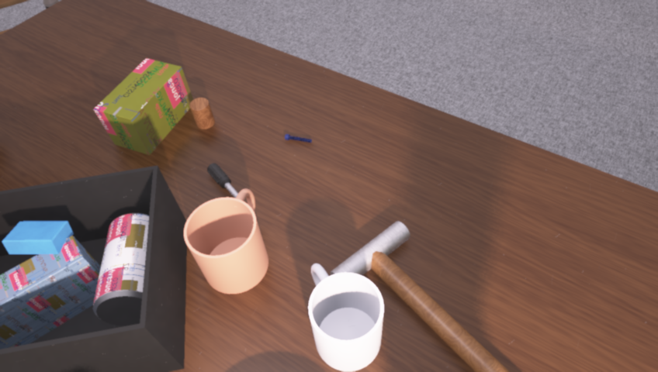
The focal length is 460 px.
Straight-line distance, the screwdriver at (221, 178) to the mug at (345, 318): 0.27 m.
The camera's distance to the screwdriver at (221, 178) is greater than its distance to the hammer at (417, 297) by 0.14 m.
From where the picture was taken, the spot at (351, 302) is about 0.53 m away.
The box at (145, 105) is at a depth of 0.68 m.
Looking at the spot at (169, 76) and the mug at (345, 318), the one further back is the spot at (169, 76).
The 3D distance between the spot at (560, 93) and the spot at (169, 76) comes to 1.88 m.
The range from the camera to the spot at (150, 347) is 0.46 m.
